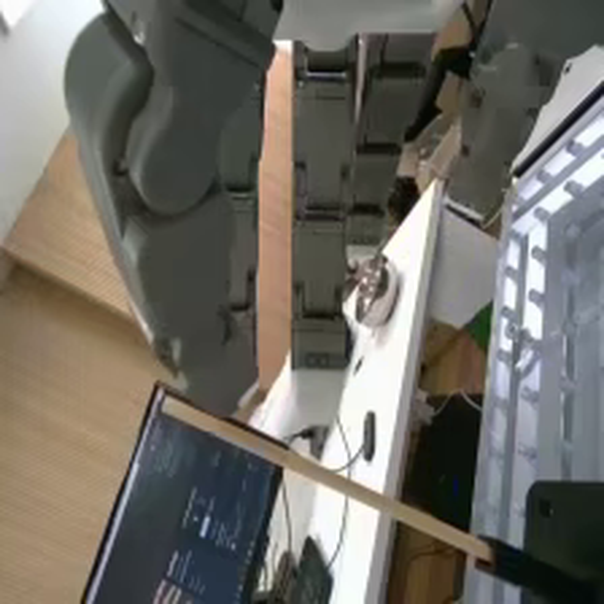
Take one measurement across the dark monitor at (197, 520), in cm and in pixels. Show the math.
Actual span ≈ 32.6 cm
Edges: (119, 493), (266, 545)
Span in pixels = √((266 - 119)² + (545 - 493)²) = 156 px
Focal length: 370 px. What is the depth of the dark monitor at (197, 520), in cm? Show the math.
Distance from the camera = focal length × actual span / span in pixels = 370 × 32.6 / 156 = 77.3 cm
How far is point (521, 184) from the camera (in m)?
0.287
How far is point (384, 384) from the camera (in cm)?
60.9
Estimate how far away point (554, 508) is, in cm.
16.7
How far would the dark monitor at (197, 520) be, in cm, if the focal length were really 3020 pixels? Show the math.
Distance from the camera = focal length × actual span / span in pixels = 3020 × 32.6 / 156 = 631.1 cm
